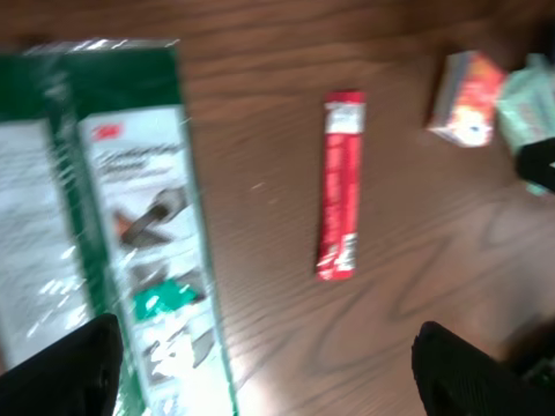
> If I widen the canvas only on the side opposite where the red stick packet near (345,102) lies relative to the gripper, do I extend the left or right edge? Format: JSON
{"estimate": "left"}
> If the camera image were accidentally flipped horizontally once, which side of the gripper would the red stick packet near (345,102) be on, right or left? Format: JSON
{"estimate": "left"}
